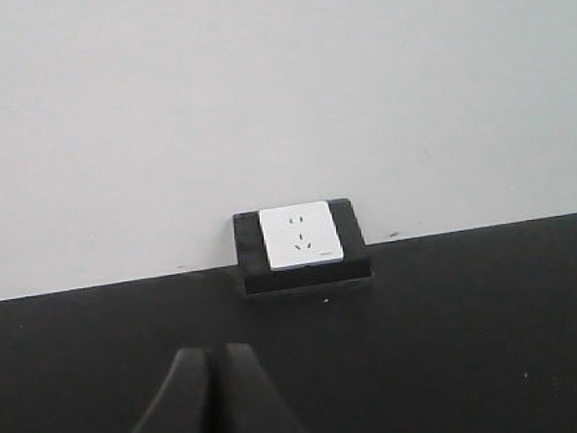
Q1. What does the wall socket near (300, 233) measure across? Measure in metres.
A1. It's about 0.087 metres across.

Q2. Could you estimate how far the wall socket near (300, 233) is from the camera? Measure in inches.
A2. The wall socket near (300, 233) sits about 30.2 inches away.

